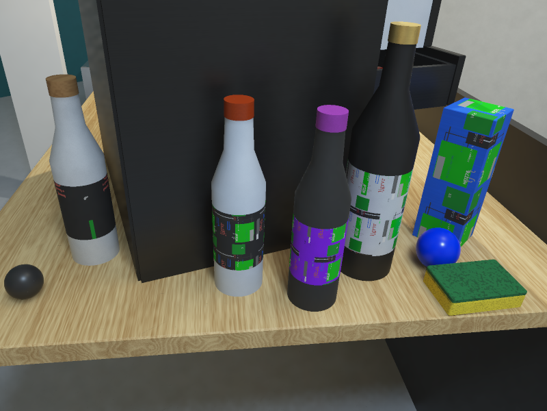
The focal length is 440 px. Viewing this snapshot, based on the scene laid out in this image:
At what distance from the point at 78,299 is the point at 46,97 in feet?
4.578

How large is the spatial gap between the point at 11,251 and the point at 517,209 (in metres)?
0.756

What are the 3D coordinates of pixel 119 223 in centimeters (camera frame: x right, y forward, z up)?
(-22.8, 64.6, -2.7)

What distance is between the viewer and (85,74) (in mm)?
2439

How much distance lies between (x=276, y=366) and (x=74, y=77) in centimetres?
94.8

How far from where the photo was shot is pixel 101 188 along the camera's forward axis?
52.3 cm

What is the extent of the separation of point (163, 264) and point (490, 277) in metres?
0.401

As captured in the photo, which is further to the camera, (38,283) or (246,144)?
(38,283)

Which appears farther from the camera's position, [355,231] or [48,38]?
[48,38]

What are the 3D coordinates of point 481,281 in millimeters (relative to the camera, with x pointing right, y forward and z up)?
(251, 526, -91)

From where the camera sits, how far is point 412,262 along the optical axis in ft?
1.952

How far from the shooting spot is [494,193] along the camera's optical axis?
765 millimetres

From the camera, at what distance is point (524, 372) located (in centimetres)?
70.3

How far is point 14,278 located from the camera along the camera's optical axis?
48.1 centimetres

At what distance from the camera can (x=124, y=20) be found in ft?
1.279

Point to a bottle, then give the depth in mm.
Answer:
(321, 216), 441 mm

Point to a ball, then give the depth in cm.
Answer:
(437, 247), 55.1 cm

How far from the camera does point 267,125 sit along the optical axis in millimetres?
501

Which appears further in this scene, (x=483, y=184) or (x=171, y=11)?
(x=483, y=184)

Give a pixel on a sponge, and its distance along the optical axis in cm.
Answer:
[474,287], 51.6 cm
